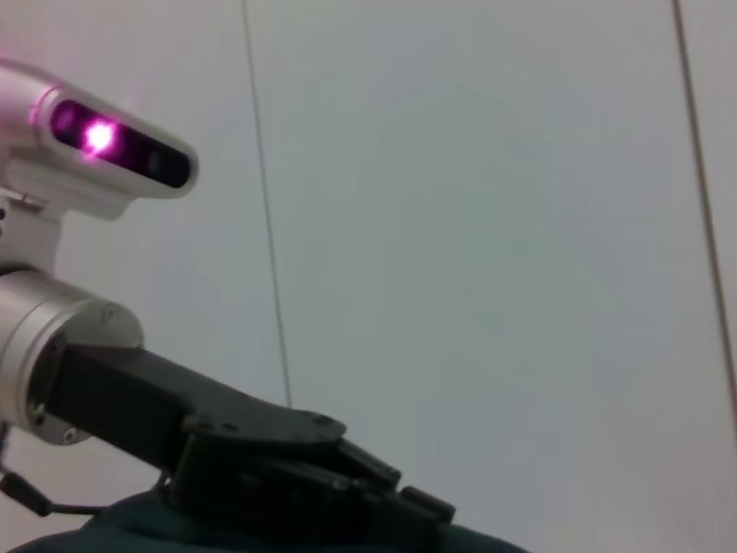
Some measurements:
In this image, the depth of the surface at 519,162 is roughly 56.7 cm.
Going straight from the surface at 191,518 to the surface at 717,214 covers 35.4 cm.
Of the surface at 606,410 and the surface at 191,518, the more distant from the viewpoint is the surface at 606,410.
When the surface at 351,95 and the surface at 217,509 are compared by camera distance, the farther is the surface at 351,95.
